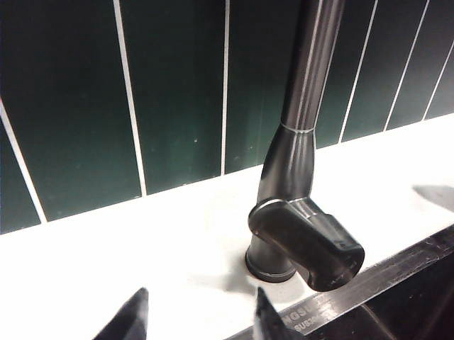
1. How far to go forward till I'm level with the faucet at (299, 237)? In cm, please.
6.7 centimeters.
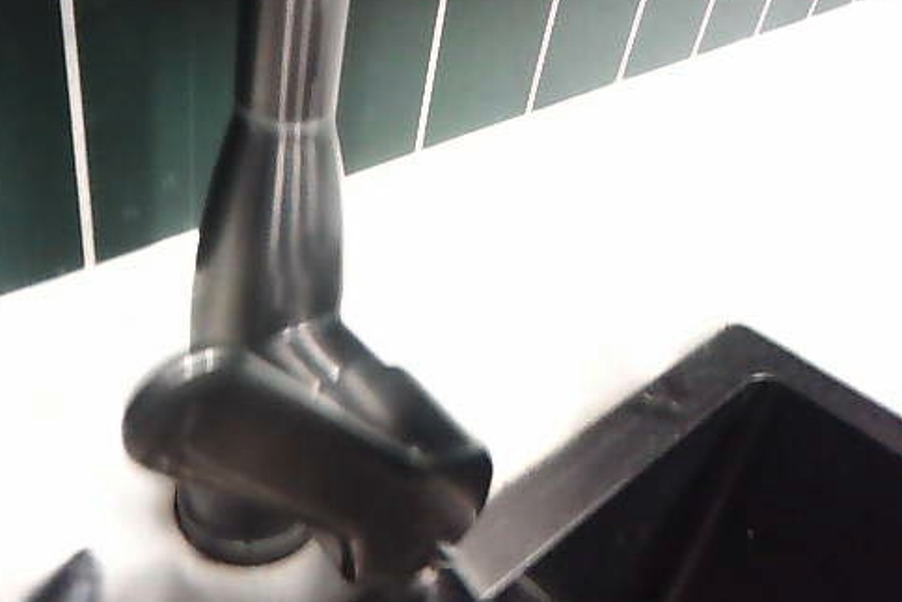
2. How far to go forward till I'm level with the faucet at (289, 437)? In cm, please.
4.5 centimeters.
